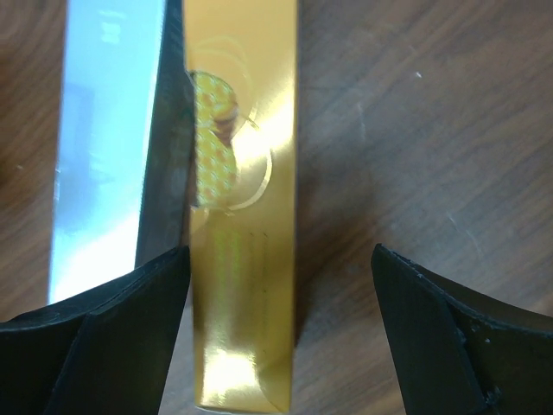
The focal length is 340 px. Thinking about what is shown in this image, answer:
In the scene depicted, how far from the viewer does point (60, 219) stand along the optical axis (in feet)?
0.450

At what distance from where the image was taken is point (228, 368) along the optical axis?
0.132m

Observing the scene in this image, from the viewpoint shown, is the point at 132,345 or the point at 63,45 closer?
the point at 132,345

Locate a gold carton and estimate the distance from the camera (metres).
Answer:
(244, 217), 0.124 metres

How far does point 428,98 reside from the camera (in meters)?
0.157

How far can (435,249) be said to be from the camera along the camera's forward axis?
0.165 metres

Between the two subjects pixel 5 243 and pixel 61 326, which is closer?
pixel 61 326

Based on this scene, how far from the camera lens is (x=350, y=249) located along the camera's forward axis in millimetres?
170

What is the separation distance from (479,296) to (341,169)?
9.0cm

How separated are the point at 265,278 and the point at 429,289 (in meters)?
0.057

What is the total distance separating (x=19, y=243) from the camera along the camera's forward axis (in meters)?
0.189

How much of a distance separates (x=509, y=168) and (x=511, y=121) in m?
0.021

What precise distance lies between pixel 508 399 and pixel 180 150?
0.141 m

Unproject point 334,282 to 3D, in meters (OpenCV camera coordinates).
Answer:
(0.026, 0.035, 0.173)

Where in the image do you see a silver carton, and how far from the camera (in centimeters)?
[104, 147], 13.1 centimeters

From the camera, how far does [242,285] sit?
0.418 feet

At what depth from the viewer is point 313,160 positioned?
166 millimetres

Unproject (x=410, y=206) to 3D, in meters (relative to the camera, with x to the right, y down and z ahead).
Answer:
(0.062, -0.003, 0.164)

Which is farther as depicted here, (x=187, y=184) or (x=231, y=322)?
(x=187, y=184)
